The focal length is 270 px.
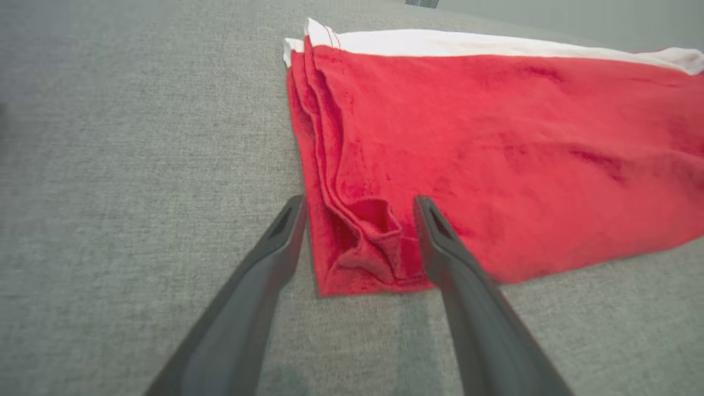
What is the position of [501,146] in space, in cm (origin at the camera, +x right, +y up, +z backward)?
(7.4, 2.2, -13.2)

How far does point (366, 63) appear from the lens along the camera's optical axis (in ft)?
0.513

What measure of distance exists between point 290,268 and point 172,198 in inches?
2.40

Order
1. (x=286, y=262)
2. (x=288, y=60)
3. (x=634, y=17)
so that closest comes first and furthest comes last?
(x=286, y=262), (x=288, y=60), (x=634, y=17)

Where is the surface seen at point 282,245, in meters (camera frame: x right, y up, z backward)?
(-0.020, -0.016, -0.079)

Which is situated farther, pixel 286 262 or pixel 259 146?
pixel 259 146

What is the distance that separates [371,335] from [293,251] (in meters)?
0.042

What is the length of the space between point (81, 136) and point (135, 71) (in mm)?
49

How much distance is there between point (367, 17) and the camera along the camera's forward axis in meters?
0.231

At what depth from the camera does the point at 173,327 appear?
8.5 centimetres

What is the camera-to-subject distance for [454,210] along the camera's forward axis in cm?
11.3

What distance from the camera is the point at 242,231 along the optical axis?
0.105 metres

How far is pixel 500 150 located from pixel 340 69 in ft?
0.307

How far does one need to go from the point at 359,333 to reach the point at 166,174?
10.0 cm

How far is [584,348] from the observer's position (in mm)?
105

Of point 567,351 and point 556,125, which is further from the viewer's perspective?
point 556,125

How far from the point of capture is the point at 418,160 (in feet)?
0.425

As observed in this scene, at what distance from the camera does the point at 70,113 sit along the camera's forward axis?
119 millimetres

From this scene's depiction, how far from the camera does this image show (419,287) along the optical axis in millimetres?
100

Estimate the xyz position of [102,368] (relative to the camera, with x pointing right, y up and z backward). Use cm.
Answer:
(-7.6, -5.4, -7.6)

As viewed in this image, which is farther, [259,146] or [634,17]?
[634,17]

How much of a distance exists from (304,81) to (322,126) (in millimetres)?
38

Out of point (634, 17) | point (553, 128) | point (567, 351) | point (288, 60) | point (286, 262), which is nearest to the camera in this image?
point (286, 262)
